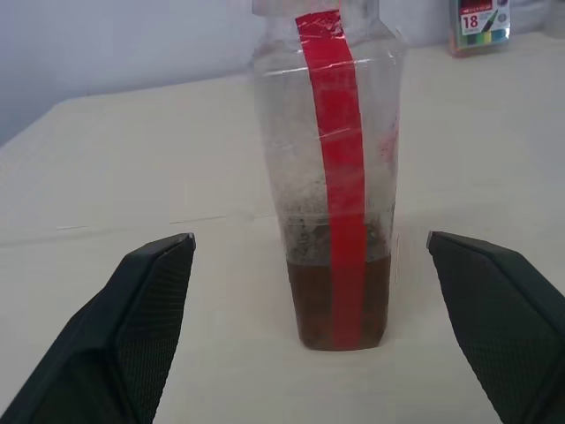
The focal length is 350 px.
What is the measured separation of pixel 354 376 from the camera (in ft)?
0.498

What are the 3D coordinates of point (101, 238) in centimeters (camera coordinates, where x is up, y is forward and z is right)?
(-1.7, 26.0, -13.5)

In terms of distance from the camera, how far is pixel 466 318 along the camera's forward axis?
82 millimetres

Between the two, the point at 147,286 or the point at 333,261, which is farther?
the point at 333,261

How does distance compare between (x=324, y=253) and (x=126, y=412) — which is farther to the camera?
(x=324, y=253)

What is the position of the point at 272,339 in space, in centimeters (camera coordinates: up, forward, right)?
(-6.1, 17.0, -0.5)

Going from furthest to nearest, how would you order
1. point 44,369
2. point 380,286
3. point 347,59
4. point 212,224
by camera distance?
point 212,224
point 380,286
point 347,59
point 44,369

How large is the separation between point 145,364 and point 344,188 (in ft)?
0.279

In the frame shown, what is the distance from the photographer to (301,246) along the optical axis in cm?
14.0

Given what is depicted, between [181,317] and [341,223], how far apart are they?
68 mm

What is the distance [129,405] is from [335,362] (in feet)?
0.375

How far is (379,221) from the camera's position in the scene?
133mm

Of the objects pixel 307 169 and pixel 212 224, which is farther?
pixel 212 224

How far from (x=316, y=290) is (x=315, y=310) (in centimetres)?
1.2

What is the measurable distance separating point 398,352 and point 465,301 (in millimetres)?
86

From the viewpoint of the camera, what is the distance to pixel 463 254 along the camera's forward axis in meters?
0.084

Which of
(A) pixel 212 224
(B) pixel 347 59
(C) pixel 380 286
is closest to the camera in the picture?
(B) pixel 347 59

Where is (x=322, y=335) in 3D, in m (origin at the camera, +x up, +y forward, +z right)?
(-0.055, 0.160, 0.018)

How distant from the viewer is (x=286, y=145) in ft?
0.393

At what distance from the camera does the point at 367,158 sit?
12.0 centimetres

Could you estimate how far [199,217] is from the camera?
10.34 inches

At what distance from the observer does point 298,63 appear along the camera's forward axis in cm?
10.8
